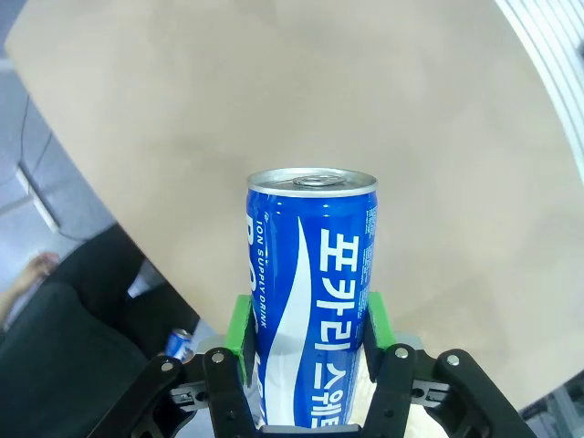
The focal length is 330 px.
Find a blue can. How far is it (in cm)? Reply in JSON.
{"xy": [310, 259], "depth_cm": 10.8}
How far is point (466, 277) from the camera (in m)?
0.409
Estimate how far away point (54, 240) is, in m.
1.555
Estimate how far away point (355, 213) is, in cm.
10.6
